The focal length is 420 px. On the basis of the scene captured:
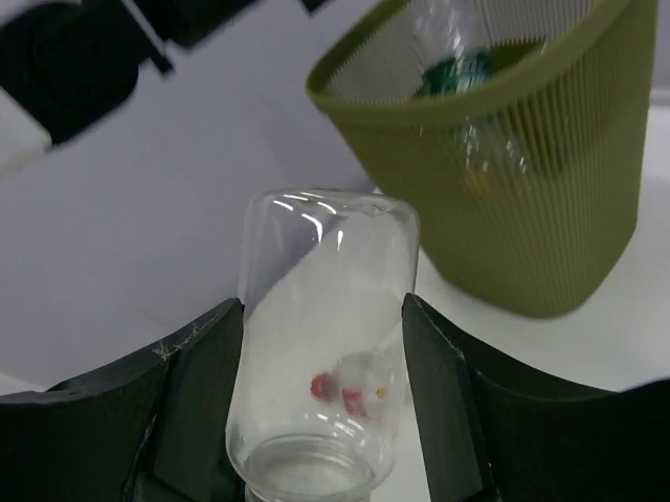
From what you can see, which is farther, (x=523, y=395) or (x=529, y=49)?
(x=529, y=49)

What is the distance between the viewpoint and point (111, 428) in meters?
0.065

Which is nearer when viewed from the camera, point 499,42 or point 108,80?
point 108,80

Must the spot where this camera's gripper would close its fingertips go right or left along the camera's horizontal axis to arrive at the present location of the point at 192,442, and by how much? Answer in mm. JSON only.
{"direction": "left", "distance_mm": 30}

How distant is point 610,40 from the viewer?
0.254 m

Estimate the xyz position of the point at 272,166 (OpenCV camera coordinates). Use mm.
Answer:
(-102, -138, 655)

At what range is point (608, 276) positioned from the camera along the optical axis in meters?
0.420

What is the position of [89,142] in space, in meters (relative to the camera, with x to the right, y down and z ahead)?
(-0.312, -0.140, 0.517)

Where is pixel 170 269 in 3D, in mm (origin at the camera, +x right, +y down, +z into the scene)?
(-257, 24, 636)

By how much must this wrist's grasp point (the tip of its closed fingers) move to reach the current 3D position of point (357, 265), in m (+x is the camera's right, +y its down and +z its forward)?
(0.014, -0.014, 0.031)

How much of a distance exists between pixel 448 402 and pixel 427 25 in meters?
0.460

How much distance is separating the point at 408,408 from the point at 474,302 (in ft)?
0.463

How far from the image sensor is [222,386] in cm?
12.5

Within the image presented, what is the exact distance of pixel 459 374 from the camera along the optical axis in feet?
0.273

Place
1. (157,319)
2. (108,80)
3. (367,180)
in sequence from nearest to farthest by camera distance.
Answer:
(108,80) < (157,319) < (367,180)

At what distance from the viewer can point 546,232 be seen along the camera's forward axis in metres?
0.340

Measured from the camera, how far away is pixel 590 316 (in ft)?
1.329

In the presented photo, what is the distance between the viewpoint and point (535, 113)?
0.254m

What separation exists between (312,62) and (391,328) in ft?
1.784

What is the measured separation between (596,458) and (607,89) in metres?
0.312

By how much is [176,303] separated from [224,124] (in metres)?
0.292

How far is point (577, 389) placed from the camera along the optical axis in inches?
2.73

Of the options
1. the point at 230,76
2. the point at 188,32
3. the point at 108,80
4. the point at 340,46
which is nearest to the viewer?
the point at 108,80

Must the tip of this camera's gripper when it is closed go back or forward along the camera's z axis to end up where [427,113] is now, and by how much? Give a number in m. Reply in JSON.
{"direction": "forward", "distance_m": 0.120}

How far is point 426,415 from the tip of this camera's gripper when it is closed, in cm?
5.2

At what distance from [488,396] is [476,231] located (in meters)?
0.316

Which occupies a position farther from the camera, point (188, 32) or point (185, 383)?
point (188, 32)
